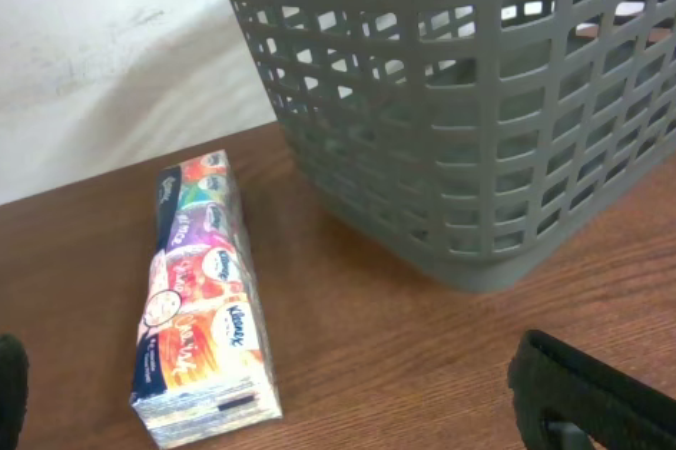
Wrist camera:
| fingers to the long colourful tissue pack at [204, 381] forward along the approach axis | 10.5 cm |
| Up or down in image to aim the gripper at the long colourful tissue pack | Down |
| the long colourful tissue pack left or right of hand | Left |
